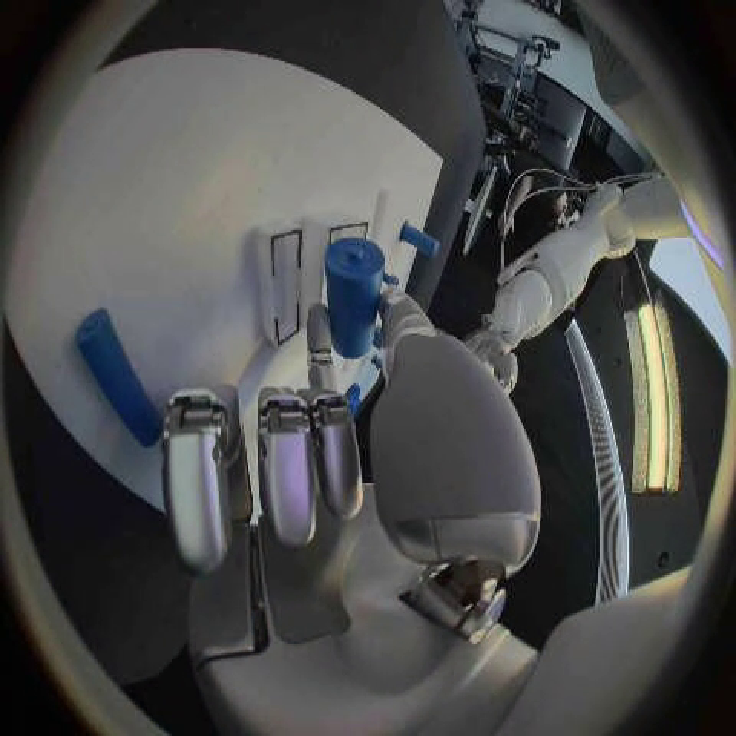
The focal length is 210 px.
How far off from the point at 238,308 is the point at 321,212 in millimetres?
70

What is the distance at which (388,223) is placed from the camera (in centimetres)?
19.0

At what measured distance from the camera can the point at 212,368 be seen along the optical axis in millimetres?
98

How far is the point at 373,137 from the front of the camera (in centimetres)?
11.4

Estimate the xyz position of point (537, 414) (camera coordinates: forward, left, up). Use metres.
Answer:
(1.091, -1.183, -0.263)

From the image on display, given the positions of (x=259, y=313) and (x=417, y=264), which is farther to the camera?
(x=417, y=264)

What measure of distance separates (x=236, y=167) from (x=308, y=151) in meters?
0.04

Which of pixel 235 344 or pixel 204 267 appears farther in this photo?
pixel 235 344

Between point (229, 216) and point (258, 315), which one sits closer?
point (229, 216)

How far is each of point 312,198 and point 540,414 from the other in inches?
64.12

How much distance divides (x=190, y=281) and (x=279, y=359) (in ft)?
0.28

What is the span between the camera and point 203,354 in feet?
0.29

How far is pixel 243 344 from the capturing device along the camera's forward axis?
4.40 inches

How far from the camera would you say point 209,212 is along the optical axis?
6.2 cm

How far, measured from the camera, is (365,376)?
15.40 inches

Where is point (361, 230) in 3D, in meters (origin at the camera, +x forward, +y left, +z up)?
(0.132, 0.001, 0.076)

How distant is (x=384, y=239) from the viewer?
196mm
